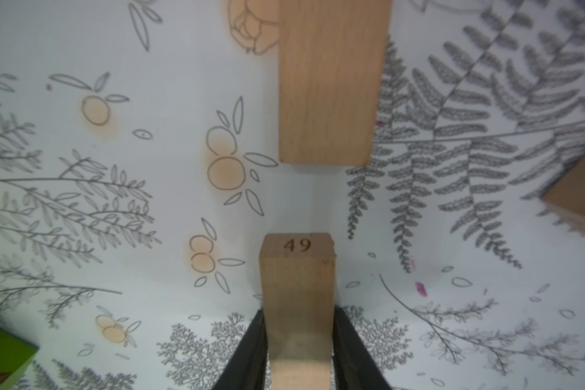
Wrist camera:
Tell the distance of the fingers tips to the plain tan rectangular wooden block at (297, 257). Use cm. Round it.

4

